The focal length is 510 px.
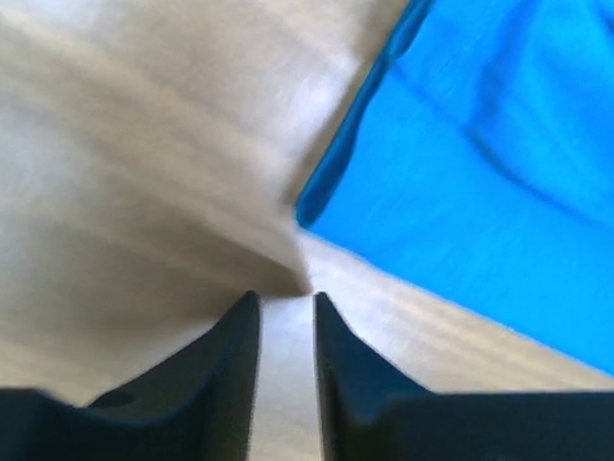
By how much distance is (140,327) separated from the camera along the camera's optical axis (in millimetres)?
143

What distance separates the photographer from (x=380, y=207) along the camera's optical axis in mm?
148

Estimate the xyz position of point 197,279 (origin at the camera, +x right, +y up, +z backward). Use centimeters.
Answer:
(-3.1, -1.4, -14.4)

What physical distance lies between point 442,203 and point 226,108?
70 mm

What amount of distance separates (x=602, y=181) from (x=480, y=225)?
4.8 centimetres

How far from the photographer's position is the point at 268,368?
0.528ft

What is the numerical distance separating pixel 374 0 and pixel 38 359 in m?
0.132

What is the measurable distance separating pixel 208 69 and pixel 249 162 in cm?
2.6

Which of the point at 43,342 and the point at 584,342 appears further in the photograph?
the point at 584,342

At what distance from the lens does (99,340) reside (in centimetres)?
14.1

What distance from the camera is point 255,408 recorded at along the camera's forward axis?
165 millimetres

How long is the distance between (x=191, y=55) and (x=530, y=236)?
123 mm

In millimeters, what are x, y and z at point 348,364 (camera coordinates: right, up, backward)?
(8, -25, -95)

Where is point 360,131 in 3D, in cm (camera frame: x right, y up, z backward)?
(1.4, 2.7, -13.8)

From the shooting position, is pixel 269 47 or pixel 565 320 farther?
pixel 565 320

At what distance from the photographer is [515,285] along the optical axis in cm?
17.9

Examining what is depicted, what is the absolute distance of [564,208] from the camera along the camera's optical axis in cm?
17.1

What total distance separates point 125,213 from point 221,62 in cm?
4.5

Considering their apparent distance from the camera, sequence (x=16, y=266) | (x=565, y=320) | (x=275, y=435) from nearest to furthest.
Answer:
(x=16, y=266) < (x=275, y=435) < (x=565, y=320)

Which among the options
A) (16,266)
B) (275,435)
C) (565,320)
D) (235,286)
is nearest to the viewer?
(16,266)

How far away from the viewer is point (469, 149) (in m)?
0.150

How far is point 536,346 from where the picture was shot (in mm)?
196

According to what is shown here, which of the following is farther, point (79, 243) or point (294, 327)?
point (294, 327)
